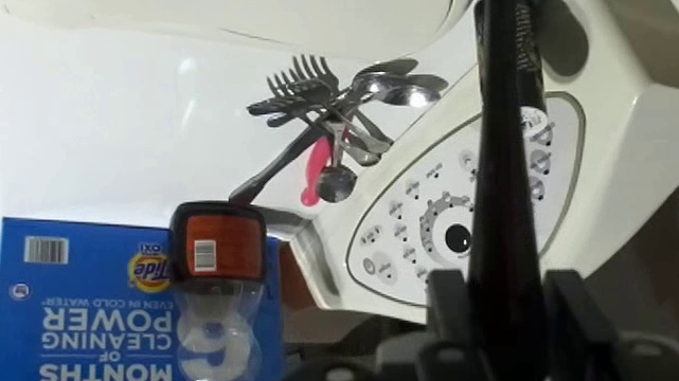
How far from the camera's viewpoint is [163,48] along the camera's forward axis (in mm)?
556

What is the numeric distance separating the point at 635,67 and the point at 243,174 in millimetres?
393

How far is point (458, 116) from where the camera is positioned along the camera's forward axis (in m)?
0.626

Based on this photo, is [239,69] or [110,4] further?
[239,69]

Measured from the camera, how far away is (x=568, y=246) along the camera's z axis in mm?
575

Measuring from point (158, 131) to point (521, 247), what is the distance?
1.801 ft

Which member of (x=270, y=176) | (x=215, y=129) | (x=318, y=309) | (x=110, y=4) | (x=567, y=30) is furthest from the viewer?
(x=318, y=309)

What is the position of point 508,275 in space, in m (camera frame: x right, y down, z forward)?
(0.034, 0.017, 0.154)

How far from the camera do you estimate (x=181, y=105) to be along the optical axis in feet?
2.063

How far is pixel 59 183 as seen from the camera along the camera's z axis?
0.746 m

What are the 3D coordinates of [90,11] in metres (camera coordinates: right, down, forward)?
(-0.149, -0.108, 0.479)

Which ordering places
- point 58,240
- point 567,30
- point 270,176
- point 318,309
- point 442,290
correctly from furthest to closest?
point 318,309 → point 58,240 → point 270,176 → point 567,30 → point 442,290

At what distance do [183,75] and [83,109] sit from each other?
97 mm

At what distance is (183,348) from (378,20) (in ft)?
1.440

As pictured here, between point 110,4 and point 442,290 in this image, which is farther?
point 110,4

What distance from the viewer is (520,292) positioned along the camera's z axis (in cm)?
15.4

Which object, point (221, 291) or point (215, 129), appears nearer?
point (215, 129)

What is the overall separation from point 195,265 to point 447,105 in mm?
320

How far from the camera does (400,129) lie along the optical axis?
2.251 ft

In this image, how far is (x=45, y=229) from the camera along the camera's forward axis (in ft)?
2.676

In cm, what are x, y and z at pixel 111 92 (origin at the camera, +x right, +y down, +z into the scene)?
(-17.3, -7.4, 60.5)

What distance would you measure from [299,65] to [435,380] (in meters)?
0.487

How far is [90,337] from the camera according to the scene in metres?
0.779
